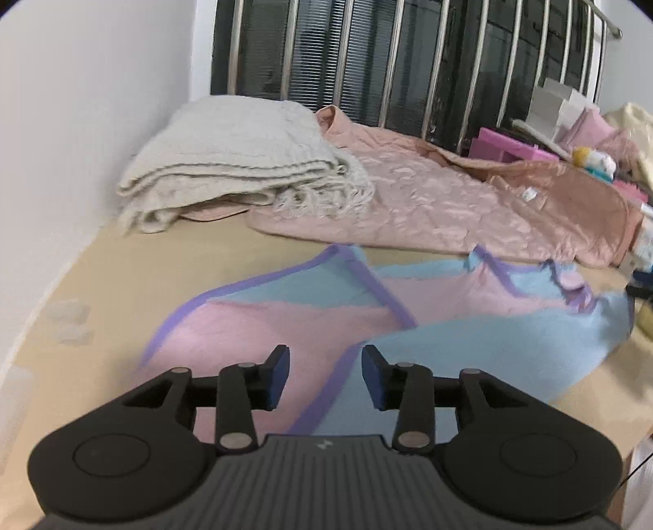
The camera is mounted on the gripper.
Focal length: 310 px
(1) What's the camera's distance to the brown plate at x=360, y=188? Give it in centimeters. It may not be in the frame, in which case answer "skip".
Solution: skip
(2) Depth reading at the folded cream knitted blanket at x=241, y=163? Give it in centimeters. It may not be in the frame, in which case answer "skip".
Solution: approximately 34 centimeters
